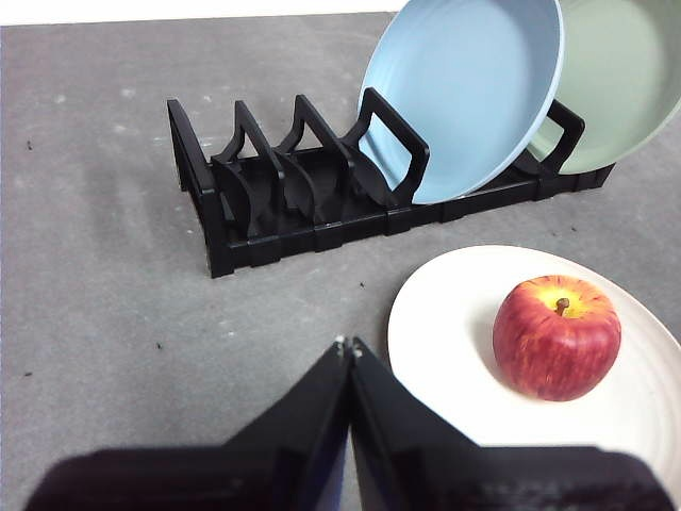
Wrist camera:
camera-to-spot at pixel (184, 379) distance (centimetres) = 29
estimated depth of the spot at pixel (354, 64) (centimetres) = 64
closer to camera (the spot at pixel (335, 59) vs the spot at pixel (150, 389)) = spot at pixel (150, 389)
